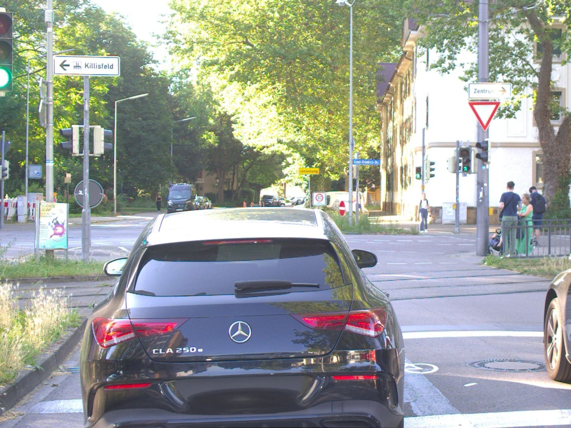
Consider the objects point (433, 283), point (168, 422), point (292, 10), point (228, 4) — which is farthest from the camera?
point (228, 4)

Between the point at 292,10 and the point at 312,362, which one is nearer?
the point at 312,362

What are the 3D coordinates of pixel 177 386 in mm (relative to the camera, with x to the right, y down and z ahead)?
(-518, 828, 5893)

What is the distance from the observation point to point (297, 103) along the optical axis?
63911mm

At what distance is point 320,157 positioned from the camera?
221ft

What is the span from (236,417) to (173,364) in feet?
1.30

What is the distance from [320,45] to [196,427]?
5598cm

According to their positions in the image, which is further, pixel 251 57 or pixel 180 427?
pixel 251 57

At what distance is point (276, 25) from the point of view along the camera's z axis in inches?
2435

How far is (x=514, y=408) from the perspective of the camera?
857 centimetres

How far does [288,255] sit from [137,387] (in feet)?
3.24

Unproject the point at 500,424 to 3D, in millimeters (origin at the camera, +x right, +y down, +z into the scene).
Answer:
(1414, 1377, 8030)

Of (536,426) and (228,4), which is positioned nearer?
(536,426)

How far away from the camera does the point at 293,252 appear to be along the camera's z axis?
6316mm

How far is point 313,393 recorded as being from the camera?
19.4ft

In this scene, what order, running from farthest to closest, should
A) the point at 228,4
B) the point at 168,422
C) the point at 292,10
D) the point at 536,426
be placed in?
the point at 228,4 > the point at 292,10 > the point at 536,426 > the point at 168,422

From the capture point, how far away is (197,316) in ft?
19.6

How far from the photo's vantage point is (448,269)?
83.7ft

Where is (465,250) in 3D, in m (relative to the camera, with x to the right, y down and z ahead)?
(4.81, 0.98, 32.67)

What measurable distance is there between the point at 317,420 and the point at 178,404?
70 centimetres

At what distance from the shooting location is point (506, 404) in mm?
8670

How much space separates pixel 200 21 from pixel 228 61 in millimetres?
2910

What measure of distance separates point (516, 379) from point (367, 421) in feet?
13.3
